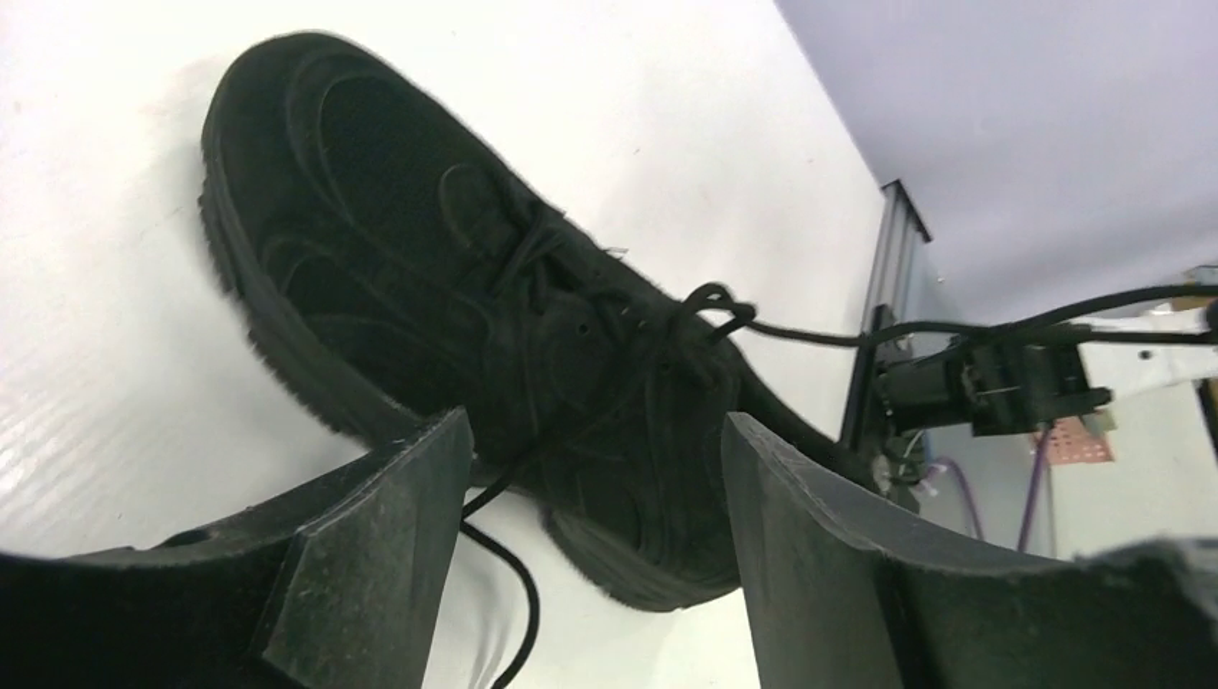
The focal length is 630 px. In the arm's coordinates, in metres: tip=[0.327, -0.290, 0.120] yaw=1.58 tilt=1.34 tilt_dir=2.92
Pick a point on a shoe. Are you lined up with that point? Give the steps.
Shoe: pixel (433, 297)
Going straight down, the gripper lands at: (389, 473)
Gap right in the image ≈ -0.021 m (measured in the arm's xy plane; from this camera angle, the point appears right of the landing spot)
Gap up in the image ≈ 0.043 m
Image right, in the arm's axes = (cos(yaw), sin(yaw)) = (cos(1.58), sin(1.58)) = (-0.009, 1.000)
Image up, in the arm's axes = (-sin(yaw), cos(yaw)) = (-1.000, -0.009)
Move = gap right × image right + gap up × image up = -0.021 × (-0.009, 1.000) + 0.043 × (-1.000, -0.009) = (-0.043, -0.021) m
Goal = tip + move = (0.327, -0.290) + (-0.043, -0.021) = (0.284, -0.311) m
Length of the move = √((-0.043)² + (-0.021)²) = 0.048 m
Lined up (within 0.02 m)? 0.048 ≥ 0.02, so no
